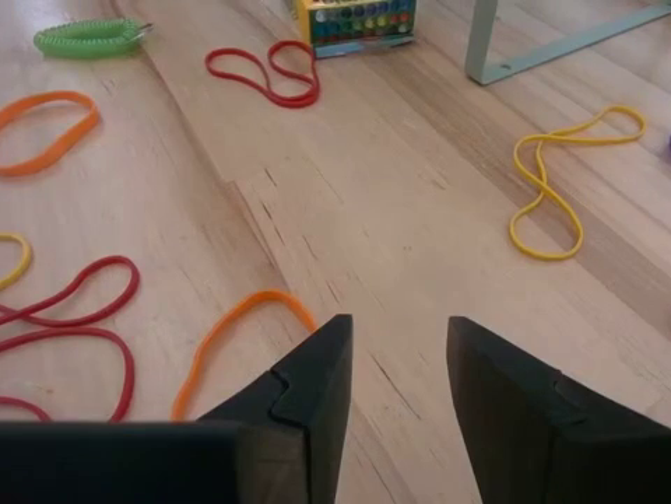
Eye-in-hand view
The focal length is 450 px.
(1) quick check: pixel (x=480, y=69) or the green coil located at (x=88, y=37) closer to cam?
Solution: pixel (x=480, y=69)
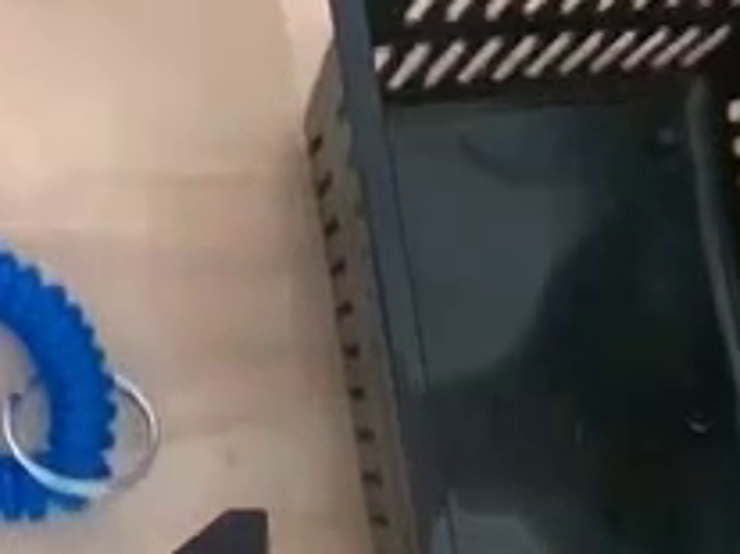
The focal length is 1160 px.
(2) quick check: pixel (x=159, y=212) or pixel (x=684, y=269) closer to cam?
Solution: pixel (x=159, y=212)
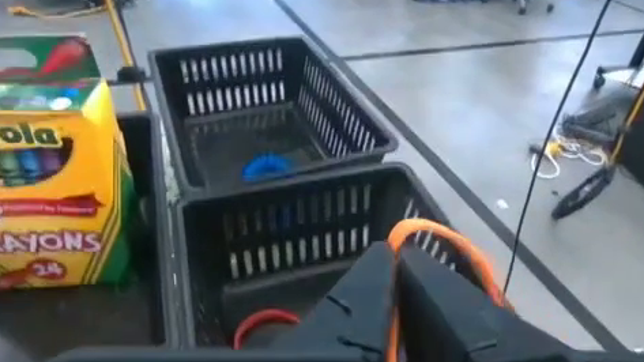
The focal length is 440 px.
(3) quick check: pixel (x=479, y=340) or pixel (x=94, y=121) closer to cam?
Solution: pixel (x=479, y=340)
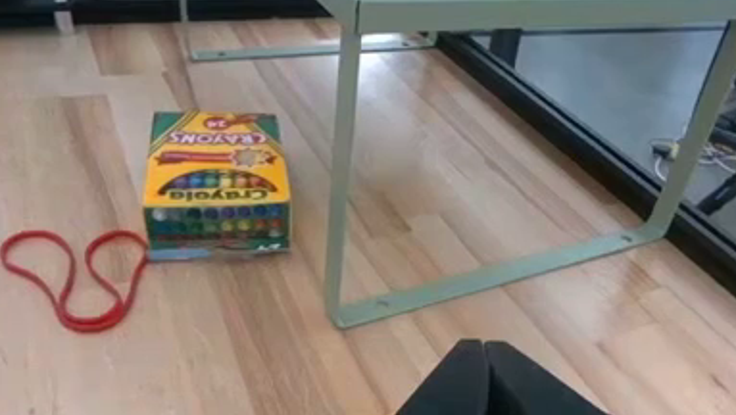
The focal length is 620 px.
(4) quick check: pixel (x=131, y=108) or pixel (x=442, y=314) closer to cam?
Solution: pixel (x=442, y=314)
